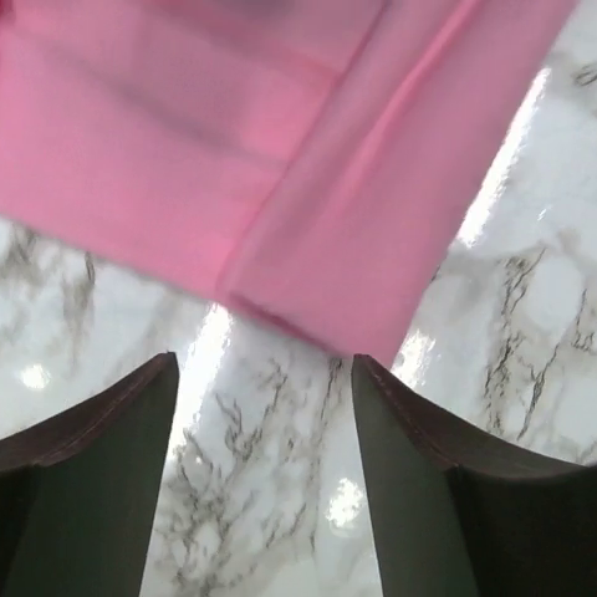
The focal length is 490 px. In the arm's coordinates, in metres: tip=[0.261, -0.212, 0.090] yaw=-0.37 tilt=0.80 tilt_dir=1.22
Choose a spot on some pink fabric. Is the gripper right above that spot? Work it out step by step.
Pink fabric: pixel (280, 156)
Spot straight below the gripper: (274, 330)
Error right in the image ~ 0.003 m
Error up in the image ~ 0.081 m
Image right, in the arm's axes = (cos(yaw), sin(yaw)) = (cos(-0.37), sin(-0.37)) = (0.932, -0.362)
Image up, in the arm's axes = (-sin(yaw), cos(yaw)) = (0.362, 0.932)
Move = error right * image right + error up * image up = 0.003 * (0.932, -0.362) + 0.081 * (0.362, 0.932) = (0.032, 0.074) m
Target = tip + move = (0.261, -0.212) + (0.032, 0.074) = (0.293, -0.138) m
Length of the move = sqrt(0.032**2 + 0.074**2) = 0.081 m
Lined up (within 0.02 m)? 0.081 >= 0.02, so no
